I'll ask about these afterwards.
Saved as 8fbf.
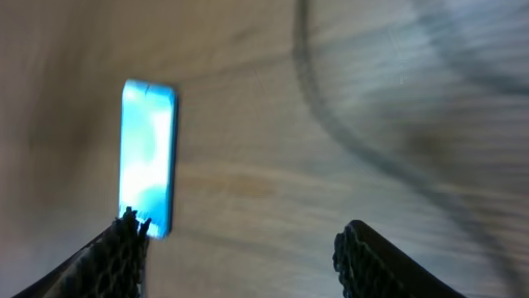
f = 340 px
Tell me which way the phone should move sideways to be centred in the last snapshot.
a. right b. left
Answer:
a.
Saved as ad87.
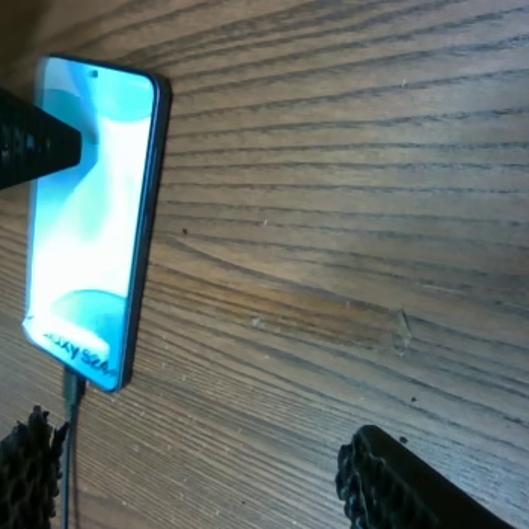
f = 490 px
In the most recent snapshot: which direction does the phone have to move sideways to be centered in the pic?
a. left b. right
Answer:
b.
